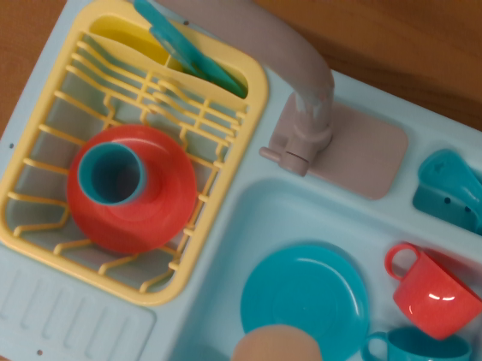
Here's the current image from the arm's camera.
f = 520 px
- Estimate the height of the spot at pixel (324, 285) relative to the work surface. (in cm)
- 4.8 centimeters
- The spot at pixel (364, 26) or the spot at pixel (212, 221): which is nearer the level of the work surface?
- the spot at pixel (364, 26)
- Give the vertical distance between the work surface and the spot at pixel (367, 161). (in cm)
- 11.8 centimeters
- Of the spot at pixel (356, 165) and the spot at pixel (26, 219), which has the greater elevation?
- the spot at pixel (356, 165)
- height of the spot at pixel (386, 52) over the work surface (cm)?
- 0.0 centimeters
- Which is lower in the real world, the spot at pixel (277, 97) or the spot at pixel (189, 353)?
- the spot at pixel (189, 353)
